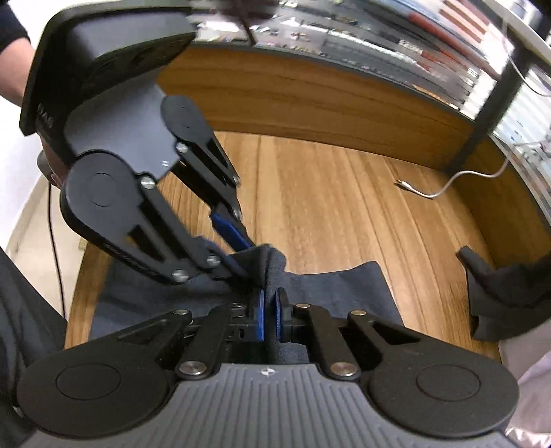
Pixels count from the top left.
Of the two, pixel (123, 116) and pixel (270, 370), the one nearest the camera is pixel (270, 370).
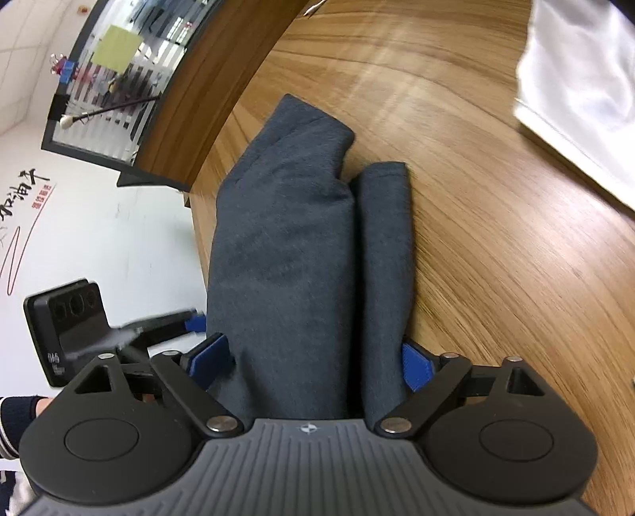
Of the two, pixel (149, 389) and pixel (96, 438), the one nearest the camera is pixel (96, 438).
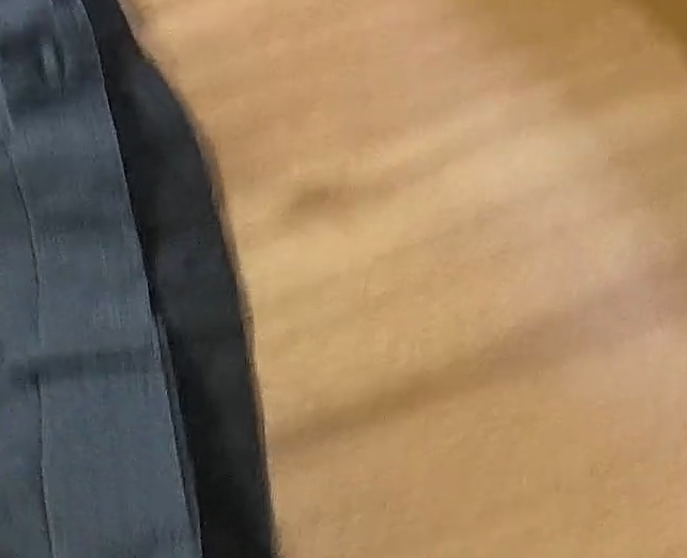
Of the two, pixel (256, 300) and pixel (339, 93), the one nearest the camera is pixel (256, 300).
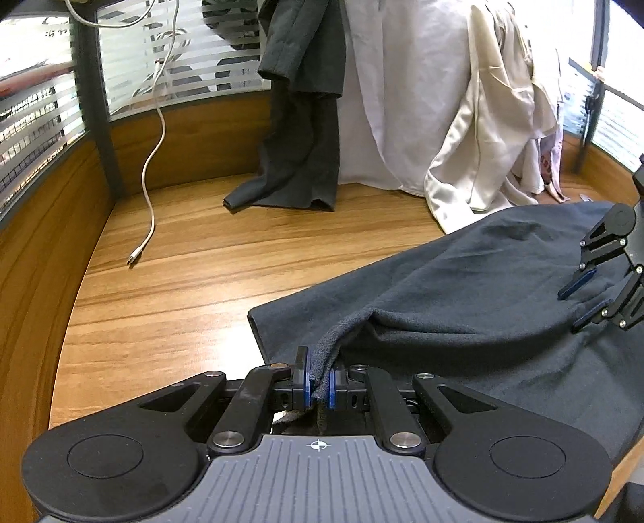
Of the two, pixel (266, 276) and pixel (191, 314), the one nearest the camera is pixel (191, 314).
